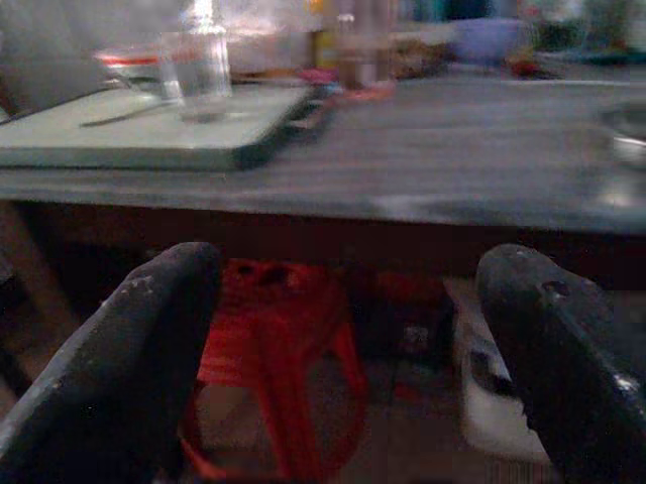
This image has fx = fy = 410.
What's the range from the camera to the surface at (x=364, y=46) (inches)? 21.4 in
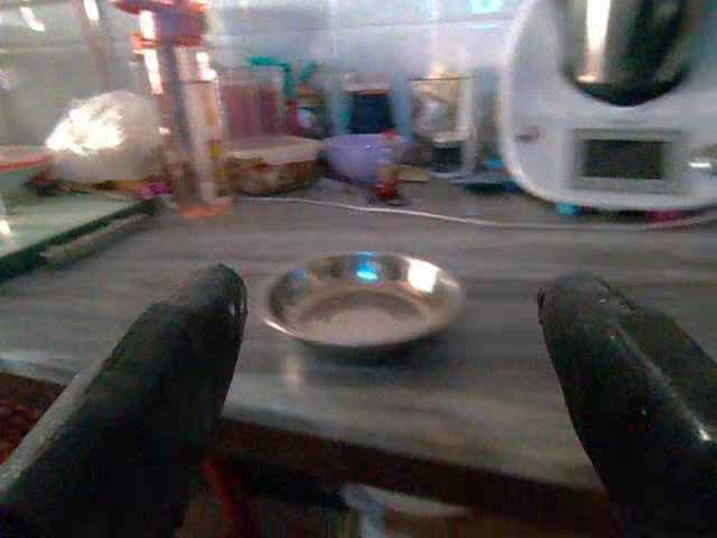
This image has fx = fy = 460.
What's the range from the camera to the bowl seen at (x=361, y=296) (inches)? 14.4 in
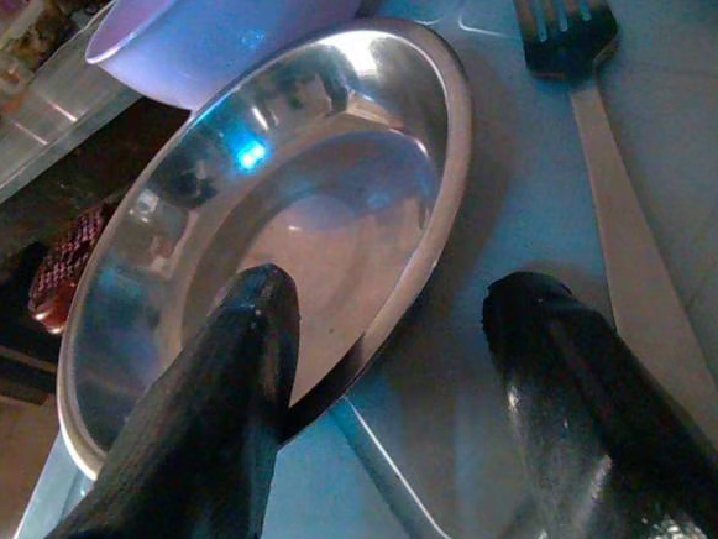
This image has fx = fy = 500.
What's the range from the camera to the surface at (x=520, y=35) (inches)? 5.2 in
